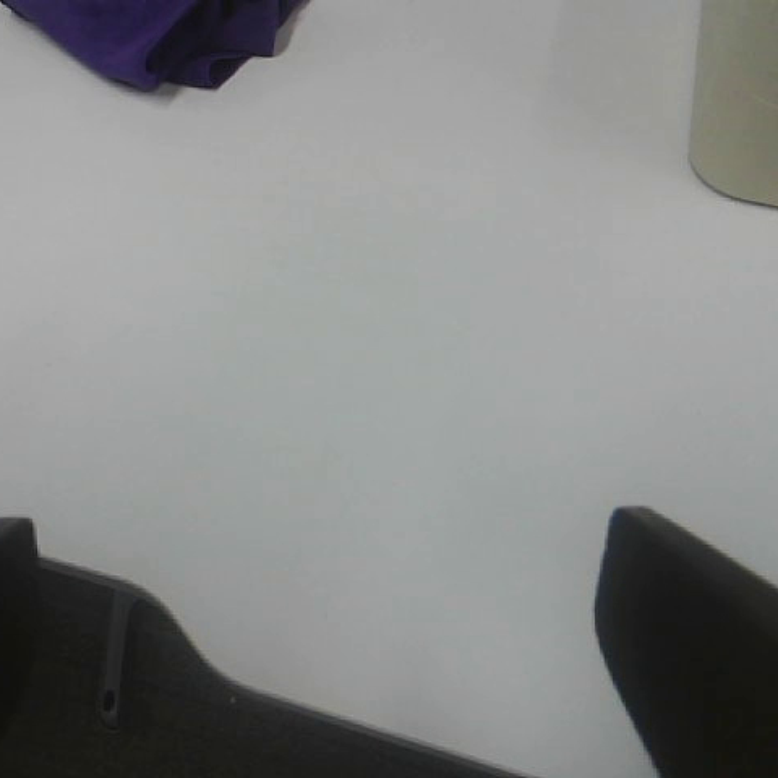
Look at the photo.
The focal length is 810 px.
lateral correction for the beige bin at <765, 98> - right
